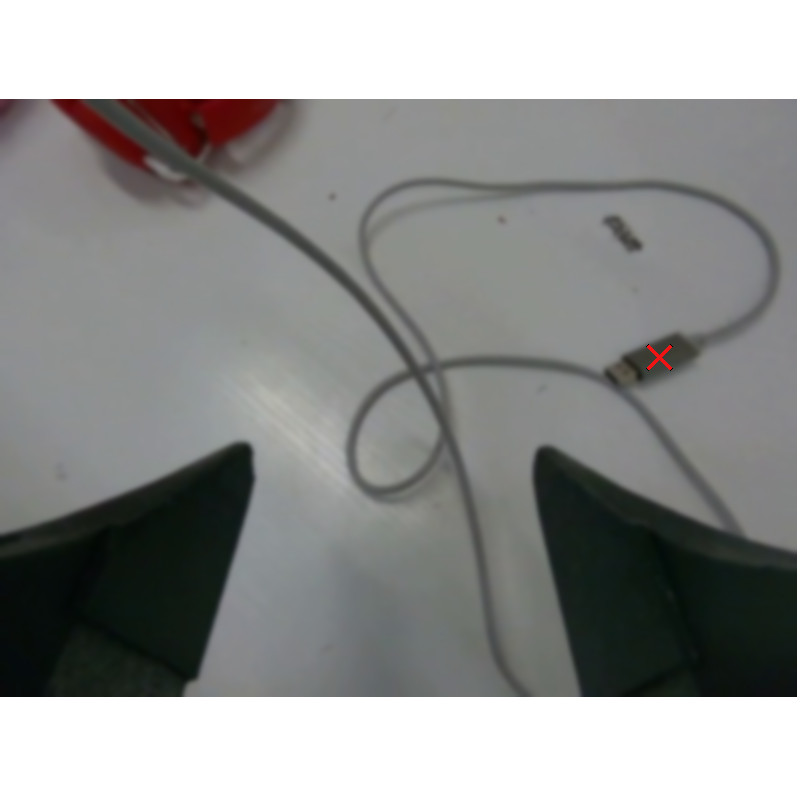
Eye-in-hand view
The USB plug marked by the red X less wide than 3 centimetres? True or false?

True.

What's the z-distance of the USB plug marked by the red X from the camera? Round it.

25 centimetres.

